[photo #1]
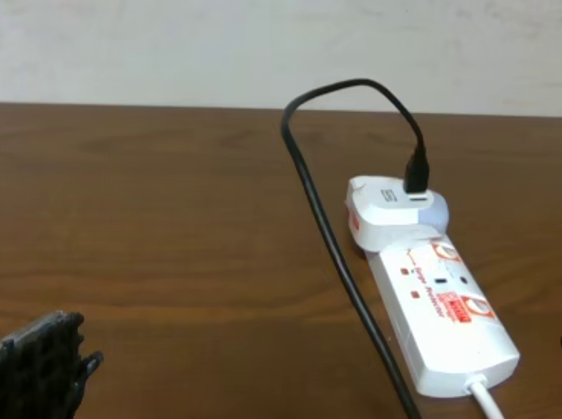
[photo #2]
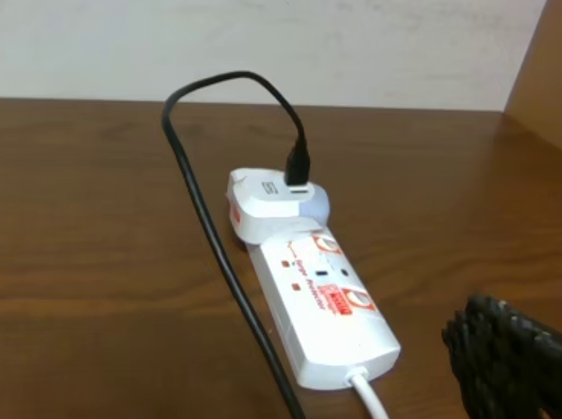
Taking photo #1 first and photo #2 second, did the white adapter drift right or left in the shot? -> Left
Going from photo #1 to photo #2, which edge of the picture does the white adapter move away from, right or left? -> Right
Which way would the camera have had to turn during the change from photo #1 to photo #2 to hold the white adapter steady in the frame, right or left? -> Left
